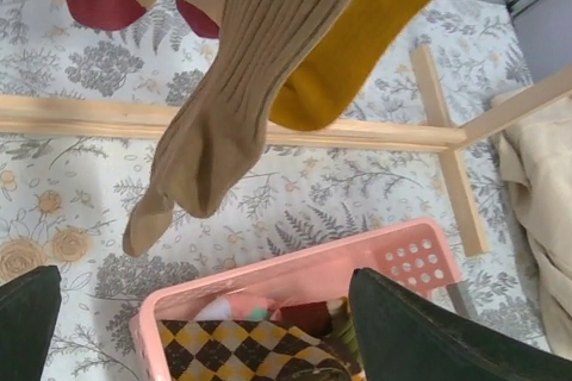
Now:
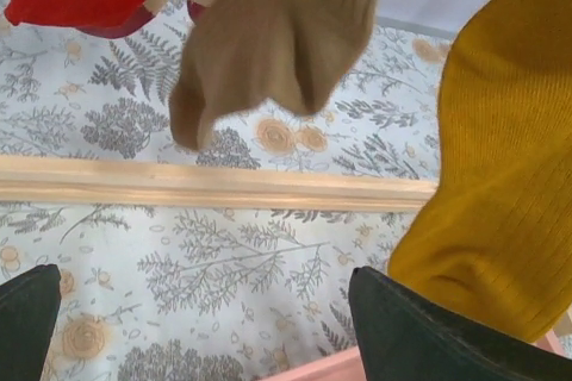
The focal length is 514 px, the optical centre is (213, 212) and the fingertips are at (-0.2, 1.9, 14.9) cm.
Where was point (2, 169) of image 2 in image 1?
[1, 106]
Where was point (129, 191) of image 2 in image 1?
[107, 126]
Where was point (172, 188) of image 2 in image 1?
[144, 124]
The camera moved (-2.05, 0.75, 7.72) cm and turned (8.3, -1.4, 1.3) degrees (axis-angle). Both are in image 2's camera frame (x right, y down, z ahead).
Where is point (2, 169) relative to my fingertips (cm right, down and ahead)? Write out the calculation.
In image 1: (1, 106)
Lens distortion: small
Corrected for the turn = (1, 106) rotated by (-8.3, 1.4, -1.3) degrees = (18, 187)
Disparity in y = 187 − 169 = 18 px
Pixels from centre = 187 − 212 = -25 px
Depth = (focal length × move down − pixels from centre × move ahead) ÷ disparity = (514 × 0.75 − (-25) × 7.72) ÷ 18 = (385.5 − (-193)) ÷ 18 = 578.5 ÷ 18 = 32.1 cm
Right of the camera = (x − centre x) × depth ÷ focal length = (2 − 213) × 32.1 ÷ 514 = -13.2 cm
Down from the camera = (y − centre y) × depth ÷ focal length = (169 − 212) × 32.1 ÷ 514 = -2.7 cm
From the fingertips = (right, down, depth) − fingertips = (-13.2, -2.7, 32.1) − (-0.2, 1.9, 14.9) = (-13.0, -4.6, 17.2) cm
Would the fingertips close on that exact spot? no
